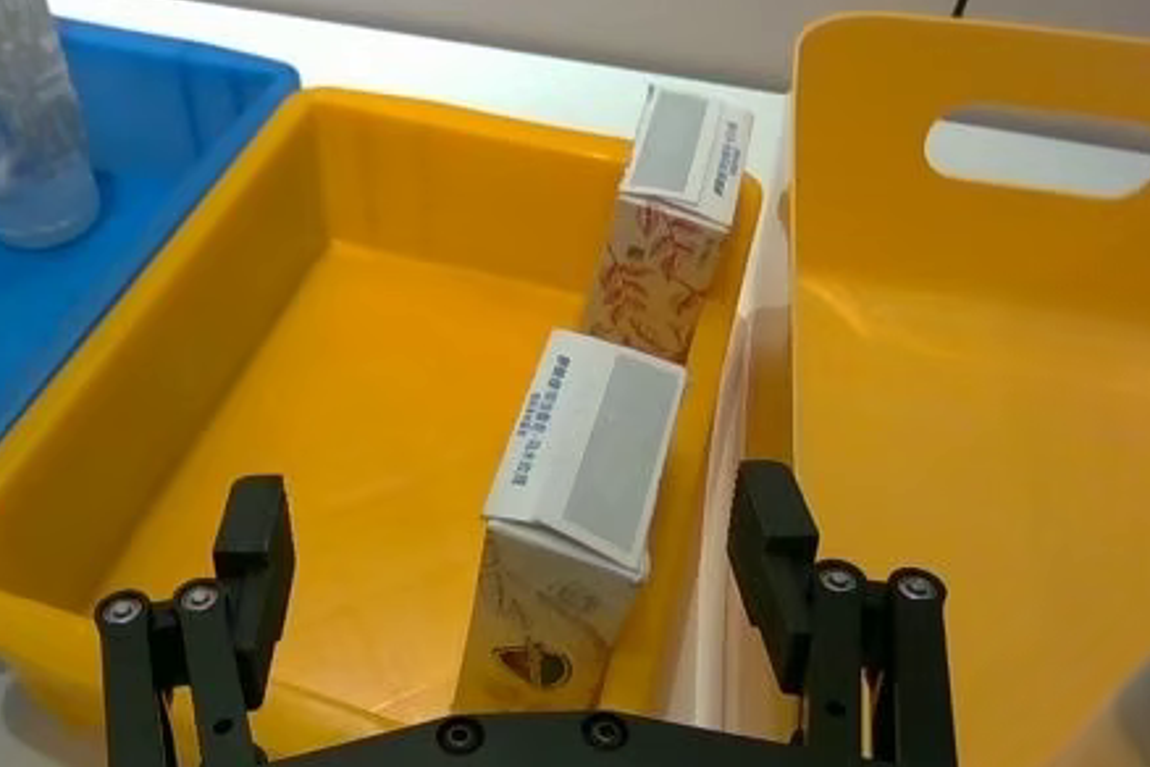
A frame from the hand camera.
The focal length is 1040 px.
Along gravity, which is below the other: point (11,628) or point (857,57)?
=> Point (11,628).
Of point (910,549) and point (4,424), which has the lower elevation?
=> Point (910,549).
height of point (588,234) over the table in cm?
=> 4 cm.
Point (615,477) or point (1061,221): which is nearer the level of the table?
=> Point (1061,221).
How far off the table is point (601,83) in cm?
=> 0 cm.
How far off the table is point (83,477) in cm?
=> 5 cm.
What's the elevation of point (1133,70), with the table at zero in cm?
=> 11 cm.
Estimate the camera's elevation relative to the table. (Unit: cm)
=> 28 cm.
